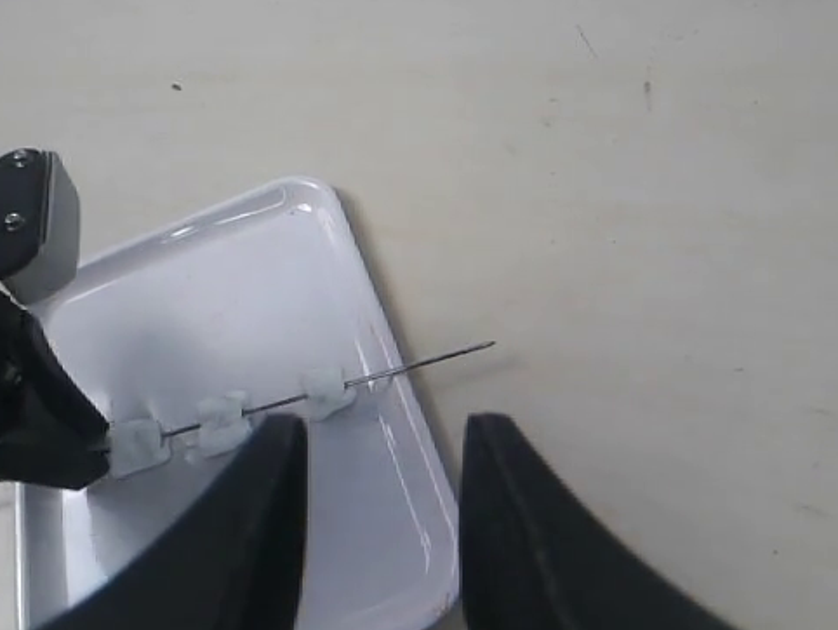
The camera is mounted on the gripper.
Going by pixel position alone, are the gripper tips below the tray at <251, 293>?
yes
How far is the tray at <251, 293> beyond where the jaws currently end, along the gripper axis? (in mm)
around 331 millimetres
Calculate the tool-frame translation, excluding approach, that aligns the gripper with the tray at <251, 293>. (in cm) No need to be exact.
left: 7 centimetres, down: 11 centimetres
